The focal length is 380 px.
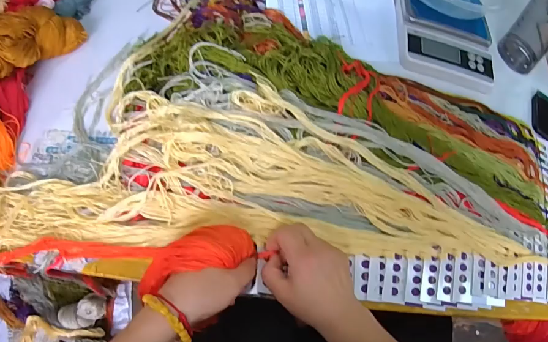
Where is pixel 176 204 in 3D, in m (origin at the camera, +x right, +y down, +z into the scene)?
(-0.106, 0.035, 0.405)

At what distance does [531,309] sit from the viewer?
387mm

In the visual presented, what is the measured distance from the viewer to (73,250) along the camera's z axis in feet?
1.284

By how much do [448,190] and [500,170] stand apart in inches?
4.18

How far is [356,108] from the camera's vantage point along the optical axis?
0.443 meters

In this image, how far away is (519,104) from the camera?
50.8cm

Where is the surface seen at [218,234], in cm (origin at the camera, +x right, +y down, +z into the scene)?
(-5.0, 5.8, 33.9)

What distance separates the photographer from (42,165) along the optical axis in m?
0.440

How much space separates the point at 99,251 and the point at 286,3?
17.00 inches

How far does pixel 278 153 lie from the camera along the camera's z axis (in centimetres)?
41.3

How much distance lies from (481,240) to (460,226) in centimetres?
3.5

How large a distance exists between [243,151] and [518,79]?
0.473 metres

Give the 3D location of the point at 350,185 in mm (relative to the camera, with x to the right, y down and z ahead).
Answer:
(83, 14, 405)

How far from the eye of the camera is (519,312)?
1.261 ft

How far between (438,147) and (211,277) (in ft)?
1.007

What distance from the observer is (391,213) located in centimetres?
40.7

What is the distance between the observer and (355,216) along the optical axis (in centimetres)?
40.8
